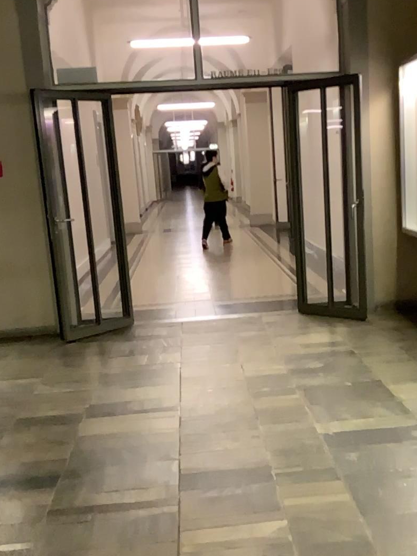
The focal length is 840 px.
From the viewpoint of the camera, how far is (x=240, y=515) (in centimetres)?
346

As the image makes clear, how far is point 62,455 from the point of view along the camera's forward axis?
4357mm

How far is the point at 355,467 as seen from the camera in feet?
12.7

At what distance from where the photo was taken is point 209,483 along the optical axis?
3.83 metres

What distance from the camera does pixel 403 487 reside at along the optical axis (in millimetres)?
3590
